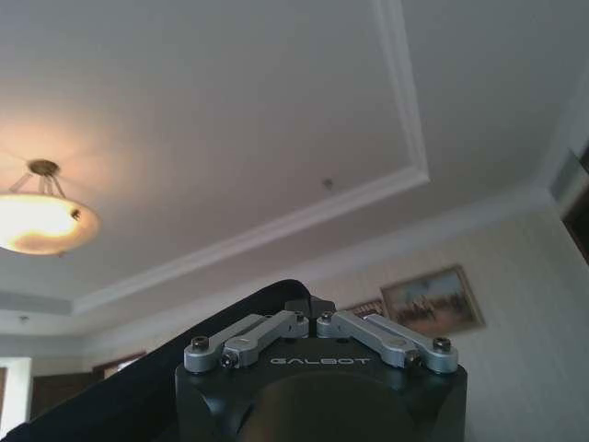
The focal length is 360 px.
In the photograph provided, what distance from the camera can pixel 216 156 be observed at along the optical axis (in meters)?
2.165

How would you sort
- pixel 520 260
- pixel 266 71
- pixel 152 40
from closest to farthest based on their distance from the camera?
pixel 152 40 → pixel 266 71 → pixel 520 260

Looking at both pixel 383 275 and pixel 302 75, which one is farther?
pixel 383 275

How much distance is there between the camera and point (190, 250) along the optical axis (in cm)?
324.8

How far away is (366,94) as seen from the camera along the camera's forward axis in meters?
1.925

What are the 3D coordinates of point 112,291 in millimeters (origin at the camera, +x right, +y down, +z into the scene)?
(-1825, 697, 3677)

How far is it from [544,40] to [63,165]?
251.3 cm

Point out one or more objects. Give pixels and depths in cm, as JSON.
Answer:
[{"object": "glowing ceiling lamp", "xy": [41, 219], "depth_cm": 170.3}]

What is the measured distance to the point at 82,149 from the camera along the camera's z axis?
188.3 centimetres

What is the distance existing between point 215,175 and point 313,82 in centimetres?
89.8

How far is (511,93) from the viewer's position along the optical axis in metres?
1.990

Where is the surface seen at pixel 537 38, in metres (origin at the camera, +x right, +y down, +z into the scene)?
(1.146, -0.860, 1.658)

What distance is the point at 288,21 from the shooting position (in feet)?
4.825

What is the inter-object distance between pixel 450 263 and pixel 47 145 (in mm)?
3184

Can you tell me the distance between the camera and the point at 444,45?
62.82 inches

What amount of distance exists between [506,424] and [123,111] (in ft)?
11.225

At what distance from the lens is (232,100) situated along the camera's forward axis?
1.797 m

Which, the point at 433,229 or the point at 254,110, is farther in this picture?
the point at 433,229
